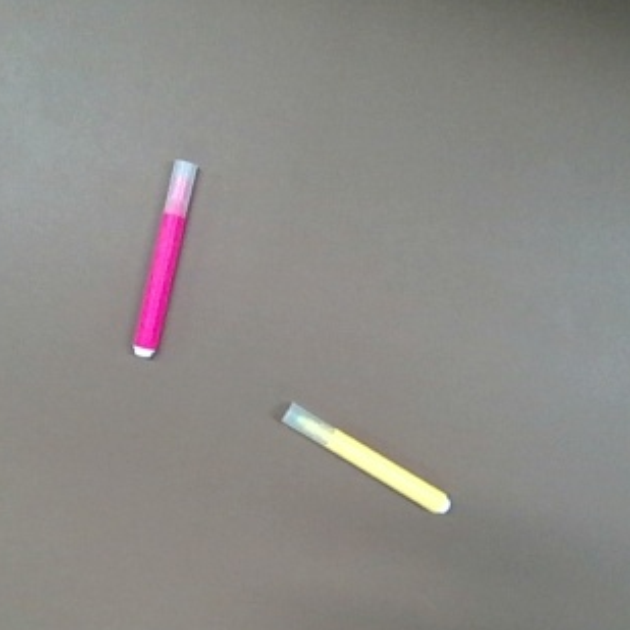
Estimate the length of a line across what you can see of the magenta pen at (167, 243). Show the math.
True size ~ 13.4 cm
Edge pixels: (142, 357), (186, 162)
Size in the image = sqrt((186 - 142)**2 + (357 - 162)**2) = 200 px
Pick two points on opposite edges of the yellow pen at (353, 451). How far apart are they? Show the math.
True size ~ 13.5 cm
Edge pixels: (286, 411), (448, 509)
Size in the image = sqrt((448 - 286)**2 + (509 - 411)**2) = 189 px
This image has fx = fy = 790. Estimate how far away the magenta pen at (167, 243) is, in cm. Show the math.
Depth = focal length * true size / size in the image = 790 * 13.4 / 200 = 52.9 cm
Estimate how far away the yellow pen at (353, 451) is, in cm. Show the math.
Depth = focal length * true size / size in the image = 790 * 13.5 / 189 = 56.4 cm
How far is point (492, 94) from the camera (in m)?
0.517
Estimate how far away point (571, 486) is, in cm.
55.6
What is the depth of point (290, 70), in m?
0.520
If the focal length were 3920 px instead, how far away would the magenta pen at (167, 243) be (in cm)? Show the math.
Depth = focal length * true size / size in the image = 3920 * 13.4 / 200 = 262.6 cm
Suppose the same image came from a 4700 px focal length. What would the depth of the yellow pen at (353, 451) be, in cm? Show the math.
Depth = focal length * true size / size in the image = 4700 * 13.5 / 189 = 335.7 cm
